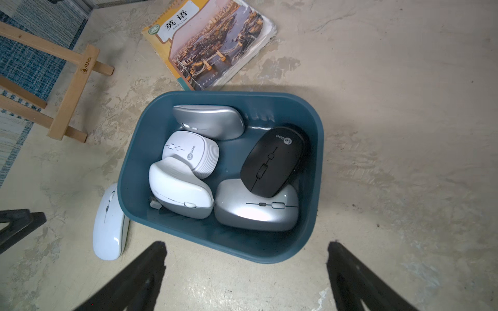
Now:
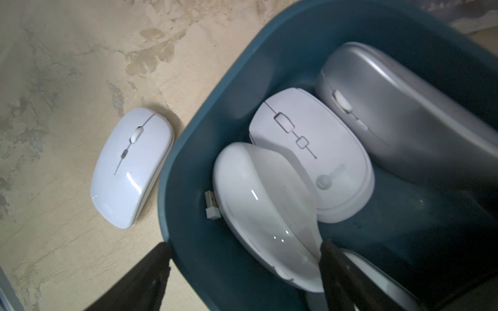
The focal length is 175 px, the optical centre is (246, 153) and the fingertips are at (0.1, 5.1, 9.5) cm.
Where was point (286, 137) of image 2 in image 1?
[172, 150]
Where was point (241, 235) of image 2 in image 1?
[166, 202]
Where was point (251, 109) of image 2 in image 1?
[161, 150]
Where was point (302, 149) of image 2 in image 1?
[178, 150]
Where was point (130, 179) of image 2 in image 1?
[113, 220]
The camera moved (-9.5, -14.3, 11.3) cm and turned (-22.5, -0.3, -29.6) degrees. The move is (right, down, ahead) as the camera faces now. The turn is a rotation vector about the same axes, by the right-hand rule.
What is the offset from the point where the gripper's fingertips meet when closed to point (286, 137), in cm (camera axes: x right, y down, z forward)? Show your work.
Match in image 1: (172, 150)
Lens distortion: small
Without the rotation = (172, 150) rotated by (22.5, 0.3, 29.6) degrees = (195, 37)
Shift in y = 37 - 137 = -100 px
Pixels from centre = 37 - 153 = -116 px
Depth = (focal length × move down - pixels from centre × move ahead) / shift = (175 × (-14.3) - (-116) × 11.3) / (-100) = (-2502.5 - (-1310.8)) / (-100) = -1191.7 / (-100) = 11.9 cm
Right of the camera = (x - centre x) × depth / focal length = (286 - 246) × 11.9 / 175 = 2.7 cm
Down from the camera = (y - centre y) × depth / focal length = (137 - 153) × 11.9 / 175 = -1.1 cm
Offset = (right, down, depth) - fingertips = (2.7, -1.1, 11.9) - (0.1, 5.1, 9.5) = (2.6, -6.2, 2.4) cm
Between the fingers? no
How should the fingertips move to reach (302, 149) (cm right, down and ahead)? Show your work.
Match in image 1: (178, 150)
Lens distortion: small
Without the rotation = (178, 150) rotated by (22.5, 0.3, 29.6) degrees = (201, 41)
Shift in y = 41 - 149 = -108 px
Pixels from centre = 41 - 153 = -112 px
Depth = (focal length × move down - pixels from centre × move ahead) / shift = (175 × (-14.3) - (-112) × 11.3) / (-108) = (-2502.5 - (-1265.6)) / (-108) = -1236.9 / (-108) = 11.5 cm
Right of the camera = (x - centre x) × depth / focal length = (302 - 246) × 11.5 / 175 = 3.7 cm
Down from the camera = (y - centre y) × depth / focal length = (149 - 153) × 11.5 / 175 = -0.3 cm
Offset = (right, down, depth) - fingertips = (3.7, -0.3, 11.5) - (0.1, 5.1, 9.5) = (3.6, -5.4, 2.0) cm
Between the fingers? no
